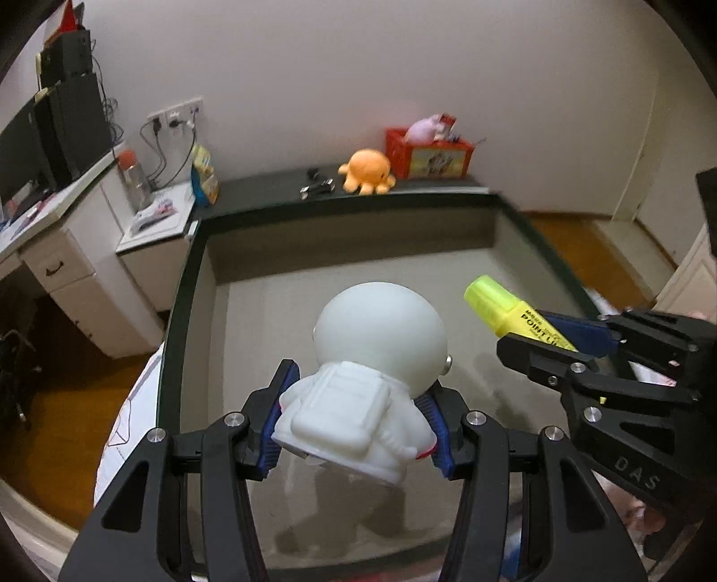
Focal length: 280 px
camera-to-spot at pixel x=407, y=75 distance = 844 millimetres
Distance (the spot at pixel x=209, y=244, the spot at pixel x=407, y=75) = 1118 millimetres
the spot at pixel x=209, y=244 distance from lens = 201 millimetres
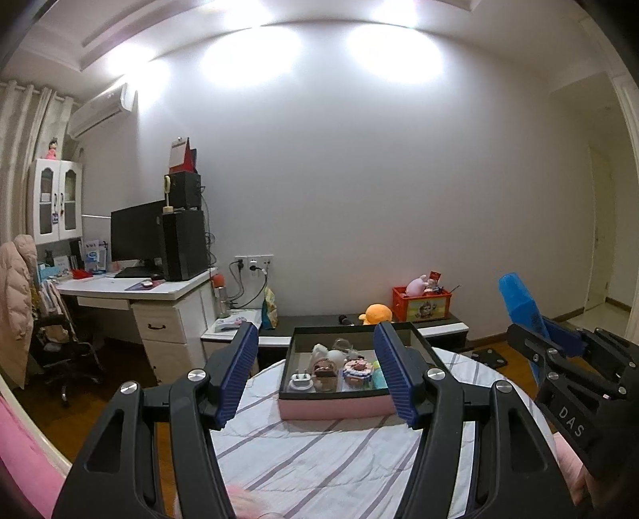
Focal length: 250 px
camera-to-spot at pixel x=369, y=133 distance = 1330 millimetres
Distance (the spot at pixel x=369, y=133, the spot at pixel x=212, y=153) = 989 millimetres
the spot at pixel x=123, y=273 distance from lens = 1300 millimetres
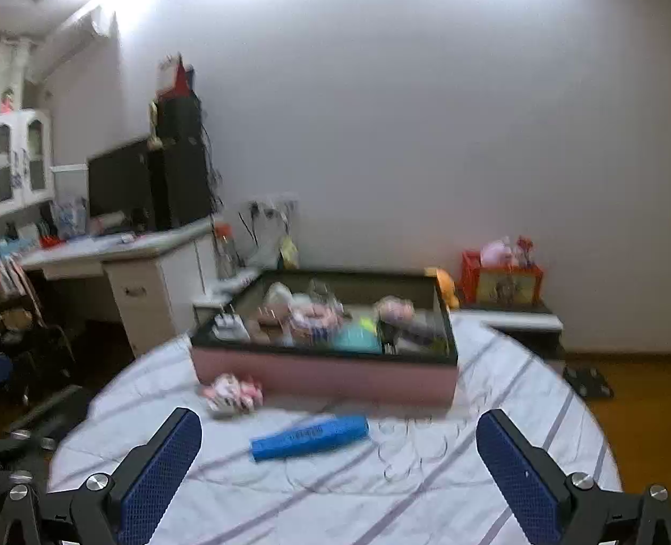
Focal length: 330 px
camera-to-spot at pixel x=468, y=466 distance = 215 millimetres
Distance (the spot at pixel x=218, y=49, the spot at pixel x=468, y=466) = 1760 millimetres
the spot at pixel x=218, y=49 distance from lens = 1255 millimetres
